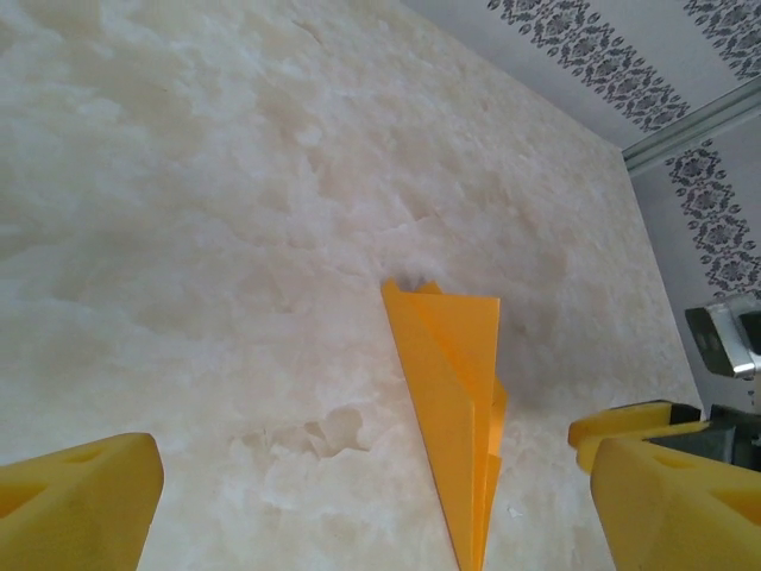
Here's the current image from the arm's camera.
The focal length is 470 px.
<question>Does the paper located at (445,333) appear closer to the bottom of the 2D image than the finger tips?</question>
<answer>no</answer>
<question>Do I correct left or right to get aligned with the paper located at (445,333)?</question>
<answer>right</answer>
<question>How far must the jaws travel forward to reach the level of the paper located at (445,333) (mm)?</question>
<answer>about 188 mm</answer>
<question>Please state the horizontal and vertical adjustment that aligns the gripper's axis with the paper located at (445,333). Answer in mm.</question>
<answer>right: 44 mm, then down: 85 mm</answer>
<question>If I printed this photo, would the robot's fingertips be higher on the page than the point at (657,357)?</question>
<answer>no</answer>
